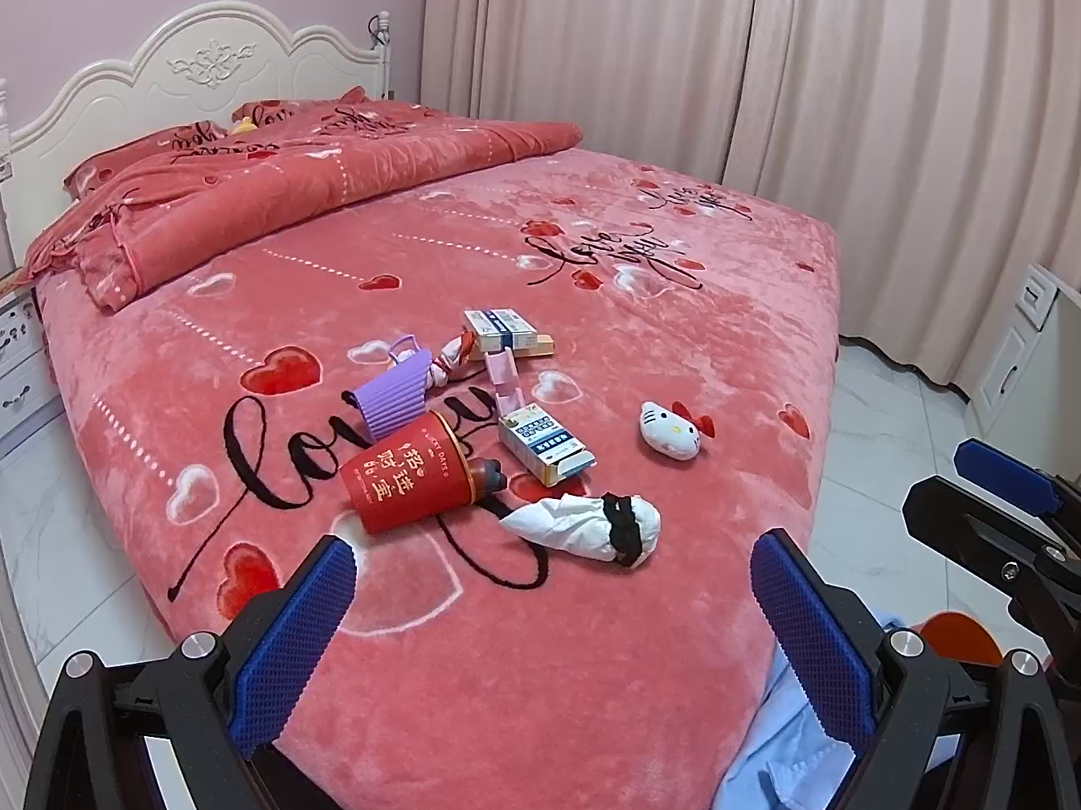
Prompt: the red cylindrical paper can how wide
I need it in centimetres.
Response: 7.9 centimetres

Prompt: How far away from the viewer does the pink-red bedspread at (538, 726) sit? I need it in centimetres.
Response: 23.1 centimetres

